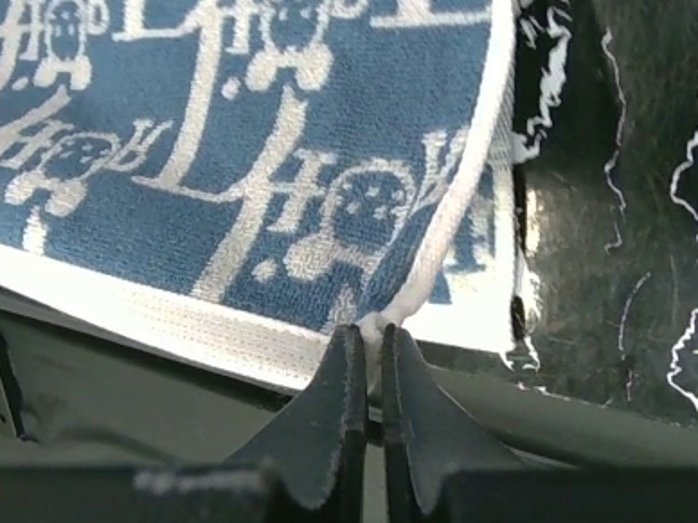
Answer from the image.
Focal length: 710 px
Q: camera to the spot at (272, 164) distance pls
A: Close to 21 cm.
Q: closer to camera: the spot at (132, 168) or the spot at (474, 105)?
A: The spot at (474, 105).
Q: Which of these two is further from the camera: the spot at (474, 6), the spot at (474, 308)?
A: The spot at (474, 308), I'd say.
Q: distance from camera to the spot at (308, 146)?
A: Close to 21 cm.
